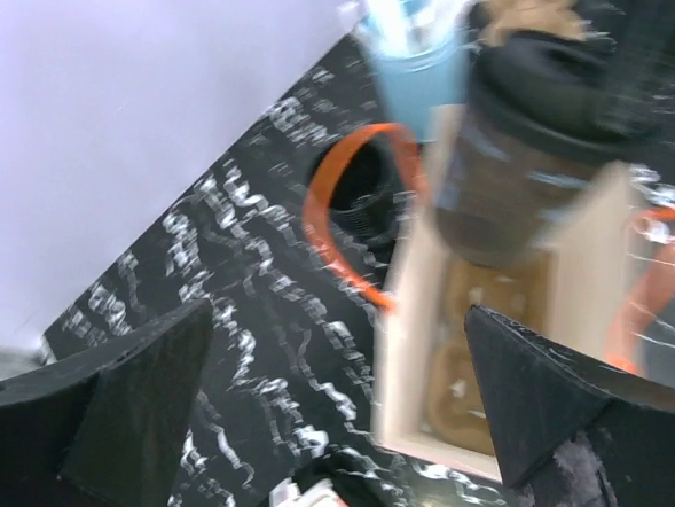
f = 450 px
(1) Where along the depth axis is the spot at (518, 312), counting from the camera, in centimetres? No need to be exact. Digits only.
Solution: 48
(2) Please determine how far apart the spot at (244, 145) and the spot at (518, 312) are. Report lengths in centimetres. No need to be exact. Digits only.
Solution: 46
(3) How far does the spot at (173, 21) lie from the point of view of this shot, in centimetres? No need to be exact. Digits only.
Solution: 52
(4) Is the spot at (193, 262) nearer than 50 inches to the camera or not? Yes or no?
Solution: Yes
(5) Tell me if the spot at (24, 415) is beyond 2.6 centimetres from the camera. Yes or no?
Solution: Yes
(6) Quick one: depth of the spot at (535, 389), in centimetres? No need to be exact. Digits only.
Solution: 10
